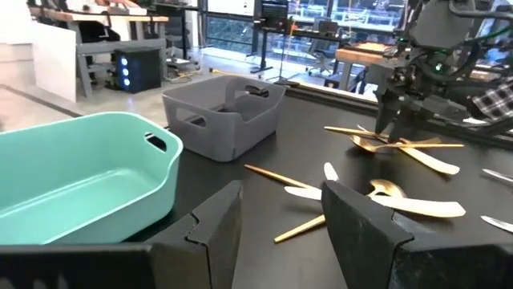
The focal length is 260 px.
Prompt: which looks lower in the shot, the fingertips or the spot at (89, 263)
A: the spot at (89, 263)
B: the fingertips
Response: A

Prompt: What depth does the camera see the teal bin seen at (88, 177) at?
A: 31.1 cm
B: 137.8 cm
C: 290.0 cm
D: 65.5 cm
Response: A

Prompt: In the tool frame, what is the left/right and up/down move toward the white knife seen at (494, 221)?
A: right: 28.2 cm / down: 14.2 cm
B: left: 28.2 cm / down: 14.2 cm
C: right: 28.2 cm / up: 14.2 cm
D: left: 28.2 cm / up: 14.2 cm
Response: A

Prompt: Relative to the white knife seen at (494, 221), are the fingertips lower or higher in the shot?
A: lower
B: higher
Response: B

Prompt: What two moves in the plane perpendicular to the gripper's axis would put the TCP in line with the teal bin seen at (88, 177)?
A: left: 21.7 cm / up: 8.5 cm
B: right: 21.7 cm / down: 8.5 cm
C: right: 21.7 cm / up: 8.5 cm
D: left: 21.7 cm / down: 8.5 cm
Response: D

